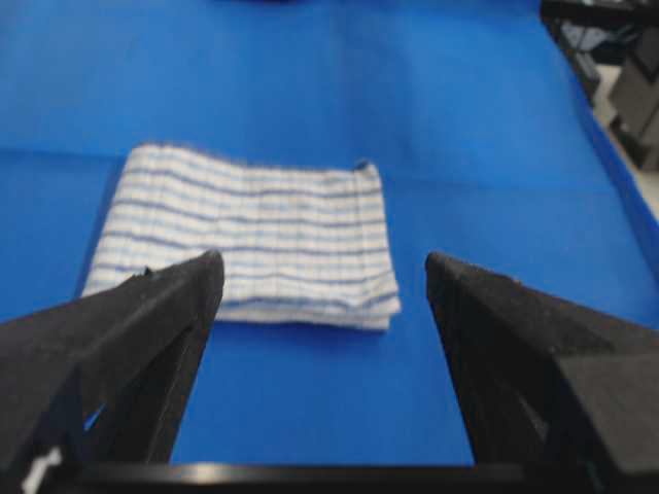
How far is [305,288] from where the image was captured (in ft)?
1.295

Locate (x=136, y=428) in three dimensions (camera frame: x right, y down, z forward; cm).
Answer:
(-3.5, 3.6, 12.7)

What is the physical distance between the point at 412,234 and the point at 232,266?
134 millimetres

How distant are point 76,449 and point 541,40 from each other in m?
0.705

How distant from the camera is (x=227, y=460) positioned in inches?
13.03

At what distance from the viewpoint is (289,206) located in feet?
1.484

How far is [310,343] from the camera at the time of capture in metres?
0.388

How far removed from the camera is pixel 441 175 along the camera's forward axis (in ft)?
1.695

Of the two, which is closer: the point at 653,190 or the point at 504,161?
the point at 504,161

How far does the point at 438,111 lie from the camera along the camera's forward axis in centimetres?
57.8

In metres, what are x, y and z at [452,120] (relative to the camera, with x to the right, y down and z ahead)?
(0.117, -0.107, 0.571)

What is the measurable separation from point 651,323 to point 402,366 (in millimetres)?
182

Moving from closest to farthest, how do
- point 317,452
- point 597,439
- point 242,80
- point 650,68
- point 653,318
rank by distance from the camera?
1. point 597,439
2. point 317,452
3. point 653,318
4. point 242,80
5. point 650,68

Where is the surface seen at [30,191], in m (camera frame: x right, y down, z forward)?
(-0.195, -0.035, 0.442)

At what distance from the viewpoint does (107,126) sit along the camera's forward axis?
0.502 metres

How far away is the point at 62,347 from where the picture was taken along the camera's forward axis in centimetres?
9.7

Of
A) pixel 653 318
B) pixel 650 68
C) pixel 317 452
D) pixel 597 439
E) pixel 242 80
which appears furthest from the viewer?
pixel 650 68

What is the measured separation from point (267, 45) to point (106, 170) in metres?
0.226

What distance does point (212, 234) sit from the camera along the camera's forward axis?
1.406ft

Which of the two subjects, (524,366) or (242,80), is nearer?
(524,366)

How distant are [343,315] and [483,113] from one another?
0.288m

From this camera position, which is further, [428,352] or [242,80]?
[242,80]

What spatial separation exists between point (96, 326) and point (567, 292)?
39.7cm
